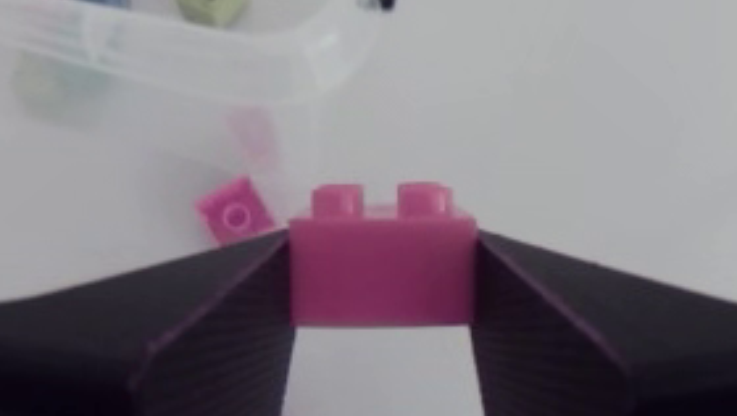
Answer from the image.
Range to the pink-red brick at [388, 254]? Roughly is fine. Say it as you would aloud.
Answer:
four inches
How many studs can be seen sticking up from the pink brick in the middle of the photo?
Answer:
Two studs can be seen.
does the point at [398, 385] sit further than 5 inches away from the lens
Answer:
yes
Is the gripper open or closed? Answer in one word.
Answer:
Closed
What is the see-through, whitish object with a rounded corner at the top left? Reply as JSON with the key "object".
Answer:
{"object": "plastic container"}
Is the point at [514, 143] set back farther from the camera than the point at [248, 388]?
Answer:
yes
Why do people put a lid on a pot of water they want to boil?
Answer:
To keep the heat in
